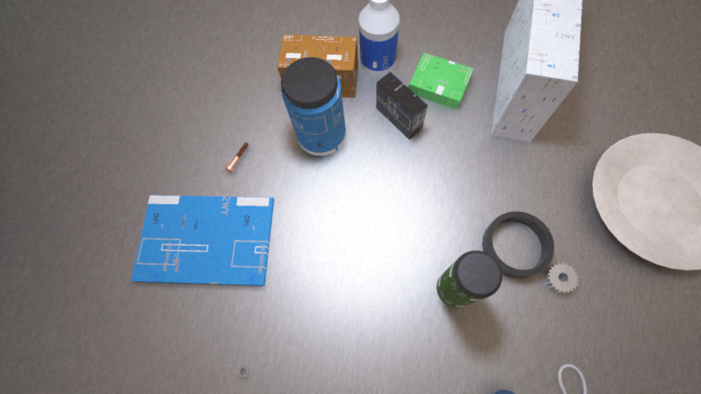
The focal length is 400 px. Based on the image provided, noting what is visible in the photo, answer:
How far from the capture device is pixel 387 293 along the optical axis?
569mm

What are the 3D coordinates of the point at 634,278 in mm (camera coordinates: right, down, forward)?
(396, 114, 560)

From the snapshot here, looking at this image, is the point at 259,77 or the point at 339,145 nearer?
the point at 339,145

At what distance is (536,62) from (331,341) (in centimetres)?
45.1

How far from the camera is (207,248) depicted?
594 mm

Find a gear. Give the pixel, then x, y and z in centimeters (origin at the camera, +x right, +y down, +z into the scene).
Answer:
[566,276], at (29.9, 11.0, 55.4)

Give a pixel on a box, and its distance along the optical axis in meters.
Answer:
(400,105), 0.594 meters

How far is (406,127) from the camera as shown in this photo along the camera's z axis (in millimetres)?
629

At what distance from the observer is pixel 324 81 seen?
0.52 meters

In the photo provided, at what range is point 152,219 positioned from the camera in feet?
2.02

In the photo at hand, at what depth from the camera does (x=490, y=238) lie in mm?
565

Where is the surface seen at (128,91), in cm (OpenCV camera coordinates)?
(-39.3, -18.7, 71.1)

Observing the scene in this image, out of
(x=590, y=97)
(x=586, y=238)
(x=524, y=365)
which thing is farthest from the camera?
(x=590, y=97)

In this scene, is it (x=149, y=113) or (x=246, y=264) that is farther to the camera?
(x=149, y=113)

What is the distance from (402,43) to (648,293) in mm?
543

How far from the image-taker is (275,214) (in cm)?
61.8

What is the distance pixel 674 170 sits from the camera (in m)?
0.61

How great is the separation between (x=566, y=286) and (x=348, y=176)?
0.35 meters

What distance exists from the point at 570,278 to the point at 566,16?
0.35 meters
